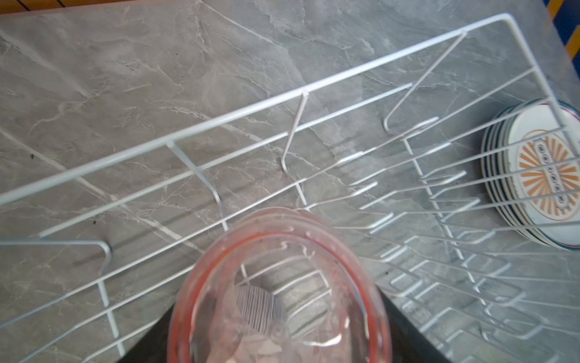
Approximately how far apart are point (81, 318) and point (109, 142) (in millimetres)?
156

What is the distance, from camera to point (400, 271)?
0.794ft

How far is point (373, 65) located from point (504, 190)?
0.254 metres

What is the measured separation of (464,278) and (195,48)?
422mm

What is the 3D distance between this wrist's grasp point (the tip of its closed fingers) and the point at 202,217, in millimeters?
147

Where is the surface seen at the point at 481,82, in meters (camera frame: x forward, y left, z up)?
(0.309, -0.303, 0.136)

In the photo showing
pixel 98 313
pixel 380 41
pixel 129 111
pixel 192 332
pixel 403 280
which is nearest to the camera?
pixel 192 332

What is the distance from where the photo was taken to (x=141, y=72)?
8.90 inches

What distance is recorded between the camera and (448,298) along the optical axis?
247mm

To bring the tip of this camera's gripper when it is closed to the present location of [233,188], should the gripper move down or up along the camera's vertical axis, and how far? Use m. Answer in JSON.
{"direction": "up", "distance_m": 0.040}

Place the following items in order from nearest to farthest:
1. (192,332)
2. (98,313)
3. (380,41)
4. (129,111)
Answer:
(192,332)
(98,313)
(129,111)
(380,41)

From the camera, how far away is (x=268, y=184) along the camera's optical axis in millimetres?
230

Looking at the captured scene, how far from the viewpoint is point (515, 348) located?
0.832ft

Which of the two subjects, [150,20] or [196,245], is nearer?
[196,245]

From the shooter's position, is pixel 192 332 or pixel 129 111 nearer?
pixel 192 332

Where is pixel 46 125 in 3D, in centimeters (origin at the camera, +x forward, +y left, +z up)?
(20.3, 23.6, 4.9)

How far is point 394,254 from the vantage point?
0.242m

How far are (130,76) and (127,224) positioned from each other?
15.0 centimetres

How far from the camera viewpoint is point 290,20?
26.9 centimetres

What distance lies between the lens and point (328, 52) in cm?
27.2

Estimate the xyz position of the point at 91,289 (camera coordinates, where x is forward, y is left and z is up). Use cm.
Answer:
(18.9, 17.8, -9.7)

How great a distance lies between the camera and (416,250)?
249 mm

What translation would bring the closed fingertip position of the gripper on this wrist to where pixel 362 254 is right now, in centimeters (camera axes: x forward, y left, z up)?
(14.2, -9.4, -3.2)

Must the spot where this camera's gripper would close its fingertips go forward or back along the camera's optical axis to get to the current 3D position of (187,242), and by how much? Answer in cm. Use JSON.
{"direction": "forward", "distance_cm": 11.4}

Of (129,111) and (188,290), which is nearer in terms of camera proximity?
(188,290)

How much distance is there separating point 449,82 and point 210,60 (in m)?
0.336

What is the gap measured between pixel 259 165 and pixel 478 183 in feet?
0.927
